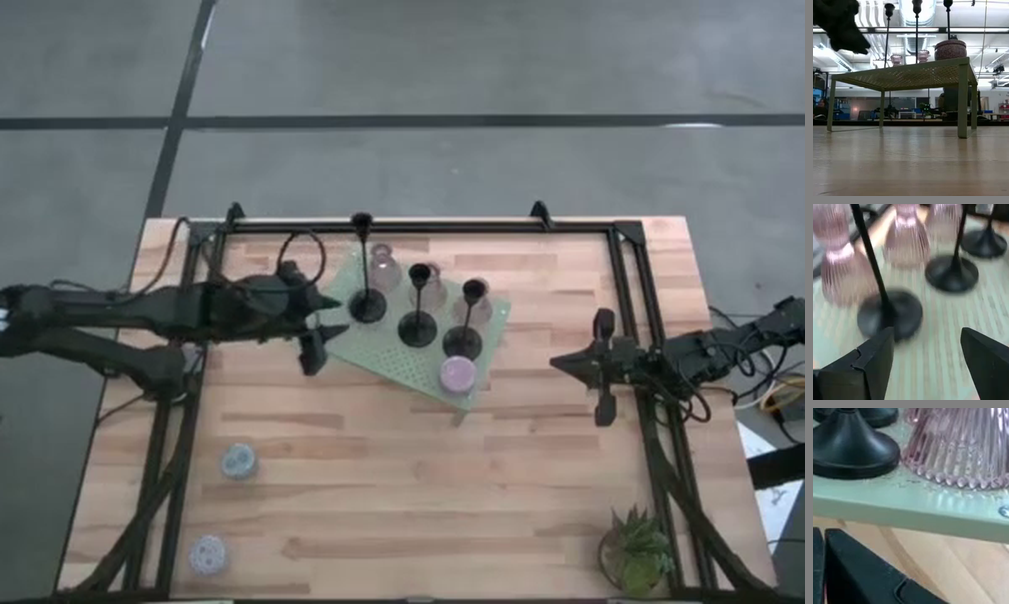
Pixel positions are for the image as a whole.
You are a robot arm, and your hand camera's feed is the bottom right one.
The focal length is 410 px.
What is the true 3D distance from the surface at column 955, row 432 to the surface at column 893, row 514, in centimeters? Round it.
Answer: approximately 6 centimeters
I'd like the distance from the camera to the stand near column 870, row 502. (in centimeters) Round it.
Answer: approximately 21 centimeters
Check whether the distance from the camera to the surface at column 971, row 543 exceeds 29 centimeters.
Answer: yes
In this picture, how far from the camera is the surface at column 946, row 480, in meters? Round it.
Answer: approximately 0.23 meters
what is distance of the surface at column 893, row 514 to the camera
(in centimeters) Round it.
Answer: approximately 21 centimeters
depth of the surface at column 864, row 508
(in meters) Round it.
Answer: approximately 0.21 meters
